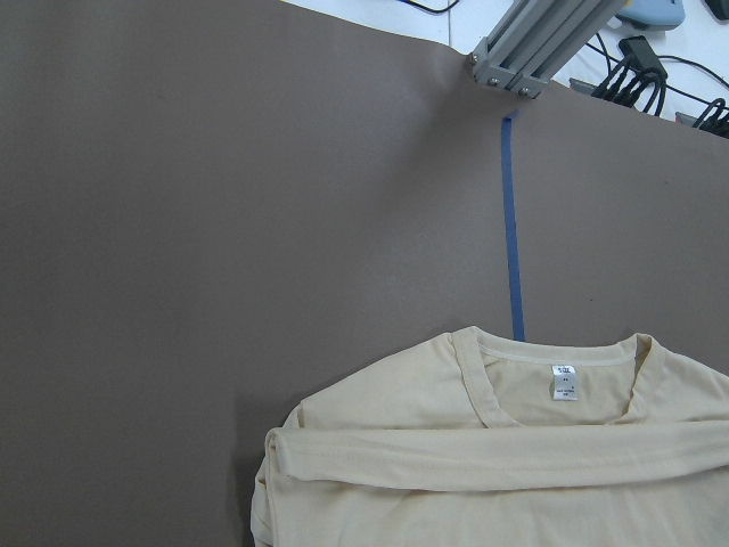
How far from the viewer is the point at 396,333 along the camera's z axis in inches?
14.47

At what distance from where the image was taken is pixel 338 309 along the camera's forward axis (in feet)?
1.18

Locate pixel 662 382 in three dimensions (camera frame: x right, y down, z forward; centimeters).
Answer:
(24.2, 8.6, 43.0)

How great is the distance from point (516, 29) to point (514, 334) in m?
0.24

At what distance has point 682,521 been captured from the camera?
39.5cm

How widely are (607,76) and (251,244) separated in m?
0.51

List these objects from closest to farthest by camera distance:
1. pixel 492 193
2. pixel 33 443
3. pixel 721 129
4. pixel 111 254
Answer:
pixel 33 443 → pixel 111 254 → pixel 492 193 → pixel 721 129

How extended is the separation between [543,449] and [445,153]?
9.40 inches

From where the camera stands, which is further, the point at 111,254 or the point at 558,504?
the point at 558,504

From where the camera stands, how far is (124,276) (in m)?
0.32

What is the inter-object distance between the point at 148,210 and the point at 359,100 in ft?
0.61

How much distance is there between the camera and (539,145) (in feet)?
1.56

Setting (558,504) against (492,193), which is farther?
(492,193)

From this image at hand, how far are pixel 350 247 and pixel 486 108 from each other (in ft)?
0.64

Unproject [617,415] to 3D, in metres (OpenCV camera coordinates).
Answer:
(0.195, 0.107, 0.409)

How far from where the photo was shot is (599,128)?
510 millimetres

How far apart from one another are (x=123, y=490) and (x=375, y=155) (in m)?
0.28

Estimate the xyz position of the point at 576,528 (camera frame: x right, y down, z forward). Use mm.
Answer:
(146, 173, 363)

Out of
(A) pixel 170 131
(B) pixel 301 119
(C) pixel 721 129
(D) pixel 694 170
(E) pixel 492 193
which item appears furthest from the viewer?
(C) pixel 721 129

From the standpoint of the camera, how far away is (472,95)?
0.47m

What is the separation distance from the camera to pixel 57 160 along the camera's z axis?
327 mm

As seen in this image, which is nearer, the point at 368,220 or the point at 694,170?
the point at 368,220

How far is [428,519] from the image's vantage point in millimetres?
330
